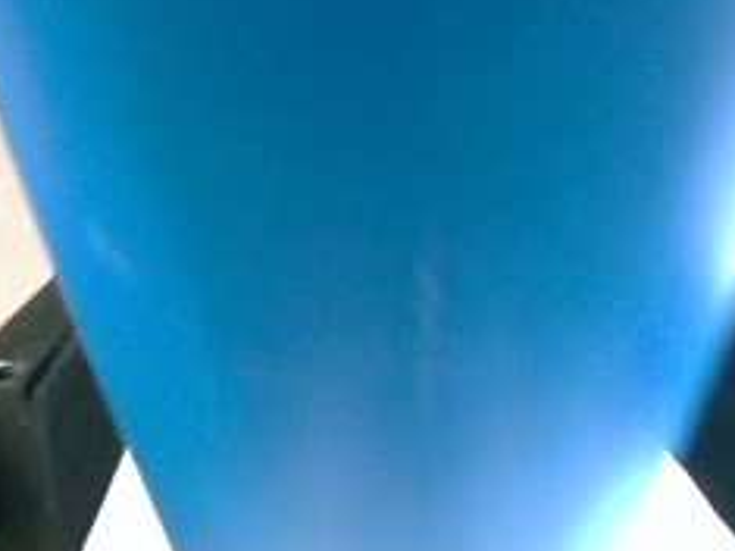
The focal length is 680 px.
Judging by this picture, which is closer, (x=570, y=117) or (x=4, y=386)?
(x=570, y=117)

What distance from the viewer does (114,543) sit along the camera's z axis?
206 mm

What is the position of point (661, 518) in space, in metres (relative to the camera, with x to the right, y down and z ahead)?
(0.095, 0.078, 0.229)

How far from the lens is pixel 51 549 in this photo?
71 millimetres

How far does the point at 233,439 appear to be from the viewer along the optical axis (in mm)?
75

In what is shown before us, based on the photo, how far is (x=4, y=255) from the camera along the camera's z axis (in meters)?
1.282

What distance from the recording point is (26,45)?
5.2cm

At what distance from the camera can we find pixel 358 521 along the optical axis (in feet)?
0.268

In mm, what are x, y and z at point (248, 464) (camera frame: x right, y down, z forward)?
(-13, 21, 76)

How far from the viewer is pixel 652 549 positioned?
0.726 ft

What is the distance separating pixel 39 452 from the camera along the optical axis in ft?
0.221

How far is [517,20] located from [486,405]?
32mm

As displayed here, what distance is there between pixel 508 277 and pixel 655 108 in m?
0.016

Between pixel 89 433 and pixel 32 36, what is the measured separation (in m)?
0.046

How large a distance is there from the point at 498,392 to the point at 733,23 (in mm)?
35

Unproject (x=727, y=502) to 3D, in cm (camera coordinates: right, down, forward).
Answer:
(4.3, 2.7, 8.5)

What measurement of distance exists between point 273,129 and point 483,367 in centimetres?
2.6

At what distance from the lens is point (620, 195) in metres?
0.050
